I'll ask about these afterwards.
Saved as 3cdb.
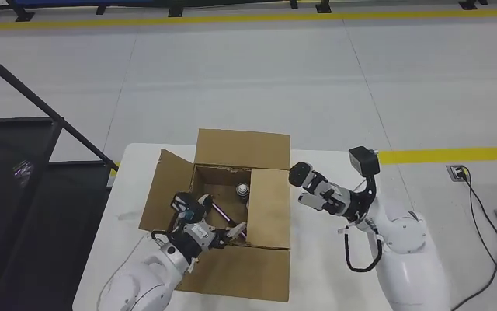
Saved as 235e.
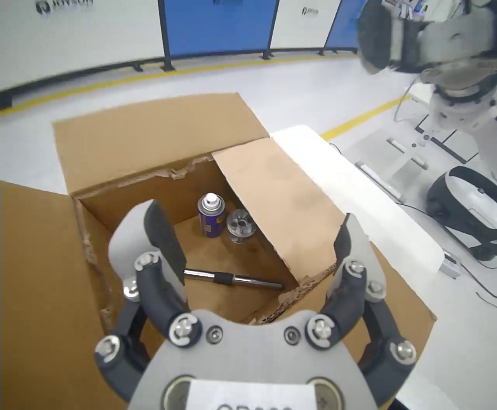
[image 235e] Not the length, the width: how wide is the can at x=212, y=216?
0.042 m
